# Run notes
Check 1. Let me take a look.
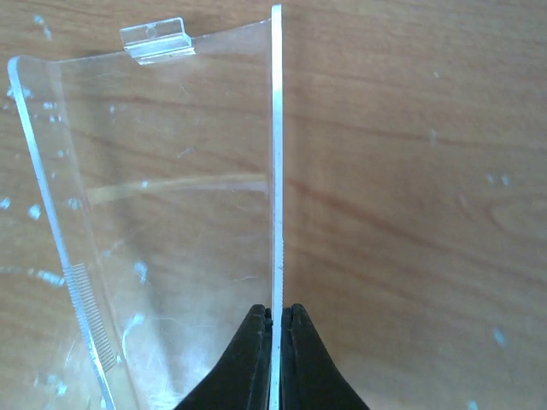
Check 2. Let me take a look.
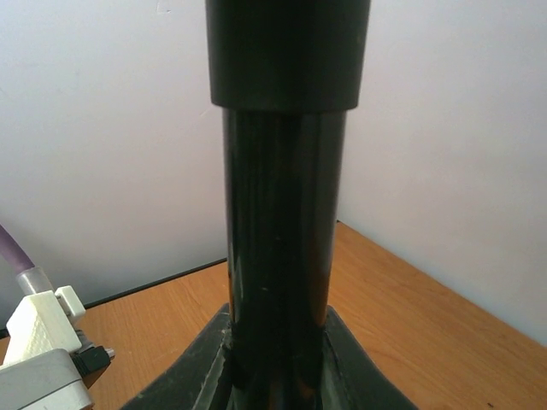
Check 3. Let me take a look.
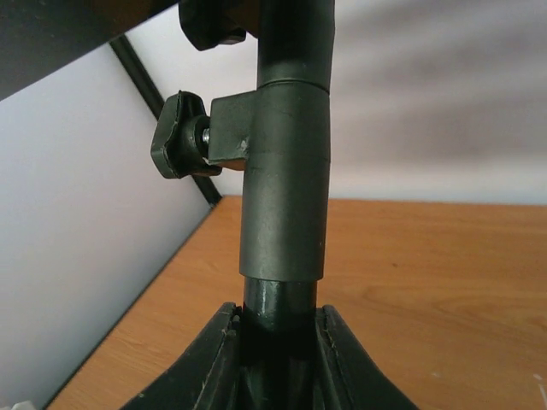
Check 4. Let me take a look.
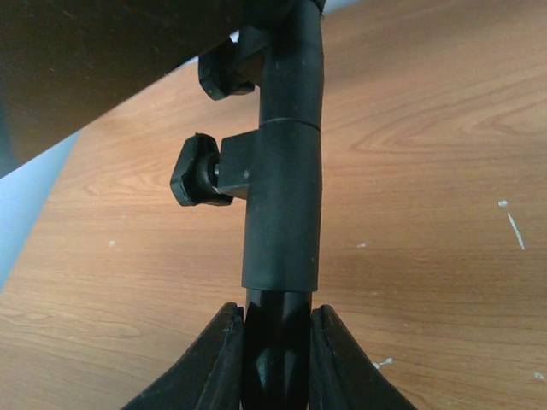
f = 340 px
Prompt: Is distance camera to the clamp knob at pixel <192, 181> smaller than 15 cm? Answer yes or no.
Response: yes

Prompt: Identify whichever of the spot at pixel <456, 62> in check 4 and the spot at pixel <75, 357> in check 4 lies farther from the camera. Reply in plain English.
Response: For the spot at pixel <456, 62> in check 4 versus the spot at pixel <75, 357> in check 4, the deeper object is the spot at pixel <75, 357> in check 4.

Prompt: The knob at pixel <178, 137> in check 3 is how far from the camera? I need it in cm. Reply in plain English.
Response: From the lens, the knob at pixel <178, 137> in check 3 is about 12.0 cm away.

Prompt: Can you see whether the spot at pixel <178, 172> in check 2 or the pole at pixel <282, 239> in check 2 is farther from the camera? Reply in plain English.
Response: Of the spot at pixel <178, 172> in check 2 and the pole at pixel <282, 239> in check 2, the one farther from the camera is the spot at pixel <178, 172> in check 2.

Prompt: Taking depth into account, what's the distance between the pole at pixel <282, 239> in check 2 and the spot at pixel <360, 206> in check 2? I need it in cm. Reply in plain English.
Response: The segment joining the pole at pixel <282, 239> in check 2 and the spot at pixel <360, 206> in check 2 has a length of 72.6 cm.

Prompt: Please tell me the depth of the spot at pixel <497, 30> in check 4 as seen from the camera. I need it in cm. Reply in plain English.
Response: The camera sees the spot at pixel <497, 30> in check 4 at a depth of 26.5 cm.

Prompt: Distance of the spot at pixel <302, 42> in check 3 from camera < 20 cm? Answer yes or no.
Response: yes

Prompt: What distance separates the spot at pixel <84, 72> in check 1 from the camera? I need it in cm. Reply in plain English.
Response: The estimated depth of the spot at pixel <84, 72> in check 1 from the camera is 11.6 cm.

